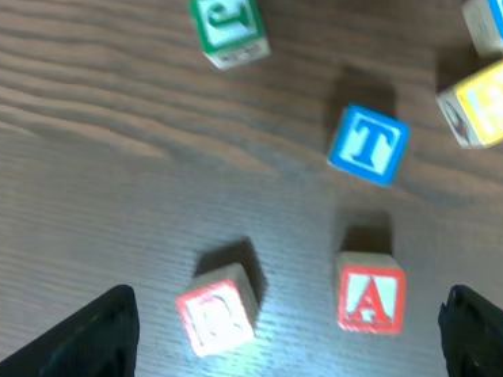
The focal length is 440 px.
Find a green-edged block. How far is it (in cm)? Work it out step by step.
Location: (224, 10)
Edges: (200, 35), (259, 16)
Size in pixels = √((259 − 200)² + (35 − 16)²) = 62 px
Real size ≈ 2.9 cm
Depth = focal length × real size / size in pixels = 440 × 2.9 / 62 = 20.6 cm
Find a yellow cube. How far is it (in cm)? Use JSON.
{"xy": [487, 105], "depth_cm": 20.3}
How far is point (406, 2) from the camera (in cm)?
23.4
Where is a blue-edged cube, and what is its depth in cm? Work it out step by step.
Location: (369, 145)
Edges: (337, 134), (401, 157)
Size in pixels = √((401 − 337)² + (157 − 134)²) = 68 px
Real size ≈ 3.1 cm
Depth = focal length × real size / size in pixels = 440 × 3.1 / 68 = 20.1 cm
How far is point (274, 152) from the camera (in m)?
0.237
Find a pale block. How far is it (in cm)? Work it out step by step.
Location: (369, 271)
Edges: (370, 254), (370, 332)
Size in pixels = 332 − 254 = 78 px
Real size ≈ 3.7 cm
Depth = focal length × real size / size in pixels = 440 × 3.7 / 78 = 20.9 cm
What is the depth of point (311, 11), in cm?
23.6
